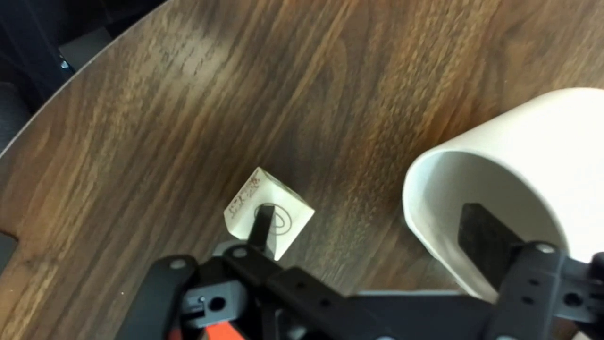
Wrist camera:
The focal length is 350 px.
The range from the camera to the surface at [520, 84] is 8.9 inches.
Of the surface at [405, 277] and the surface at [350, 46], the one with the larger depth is the surface at [405, 277].
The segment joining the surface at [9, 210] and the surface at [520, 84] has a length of 11.6 inches.
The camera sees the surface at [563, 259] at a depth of 4.4 inches.
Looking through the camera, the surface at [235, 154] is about 7.2 inches away.
